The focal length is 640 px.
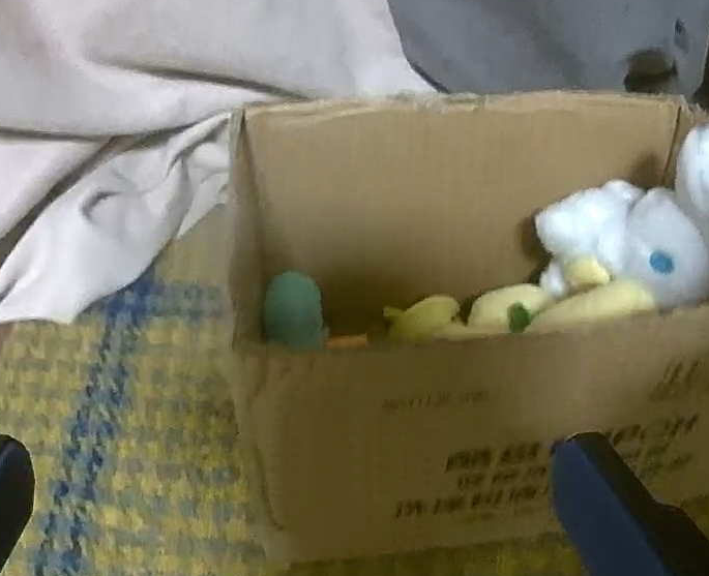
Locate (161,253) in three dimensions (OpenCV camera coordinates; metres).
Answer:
(-0.134, -0.023, 0.432)

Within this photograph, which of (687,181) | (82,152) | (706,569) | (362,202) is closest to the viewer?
(706,569)

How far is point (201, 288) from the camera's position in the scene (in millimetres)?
407

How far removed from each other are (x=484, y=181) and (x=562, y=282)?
6.3 centimetres

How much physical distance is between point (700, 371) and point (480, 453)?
0.08 metres

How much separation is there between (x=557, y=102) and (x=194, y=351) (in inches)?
9.56

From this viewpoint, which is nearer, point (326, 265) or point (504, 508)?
point (504, 508)

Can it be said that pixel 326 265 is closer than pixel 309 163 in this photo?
No

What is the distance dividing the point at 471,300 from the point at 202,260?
0.18m

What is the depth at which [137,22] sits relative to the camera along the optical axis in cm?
32.9

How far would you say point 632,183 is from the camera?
12.57 inches

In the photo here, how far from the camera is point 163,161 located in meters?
0.42

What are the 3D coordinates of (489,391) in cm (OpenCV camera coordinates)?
(4.0, 3.1, 18.4)

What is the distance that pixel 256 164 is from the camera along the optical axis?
287 millimetres

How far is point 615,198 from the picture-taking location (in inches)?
11.53

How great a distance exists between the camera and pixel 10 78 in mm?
298

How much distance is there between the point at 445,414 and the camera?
19.0cm
